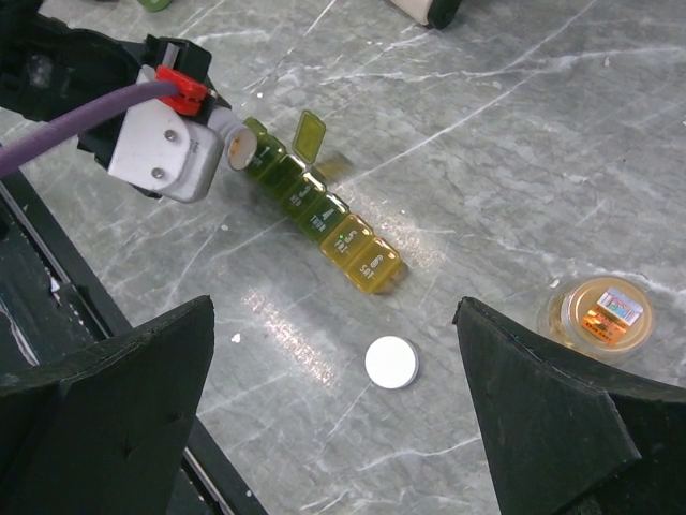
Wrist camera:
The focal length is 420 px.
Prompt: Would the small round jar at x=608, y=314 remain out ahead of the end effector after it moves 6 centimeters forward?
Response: No.

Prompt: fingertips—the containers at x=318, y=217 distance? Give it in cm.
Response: Around 20.7 centimeters to the containers at x=318, y=217.

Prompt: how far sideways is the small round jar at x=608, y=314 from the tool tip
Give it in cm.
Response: 13.4 centimeters to the right.

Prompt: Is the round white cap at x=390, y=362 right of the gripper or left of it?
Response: My answer: right.

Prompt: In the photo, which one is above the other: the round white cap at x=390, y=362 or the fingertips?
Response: The fingertips appear above the round white cap at x=390, y=362 in the photo.

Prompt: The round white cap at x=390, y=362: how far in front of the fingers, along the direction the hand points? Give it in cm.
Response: 6.1 centimeters or so.

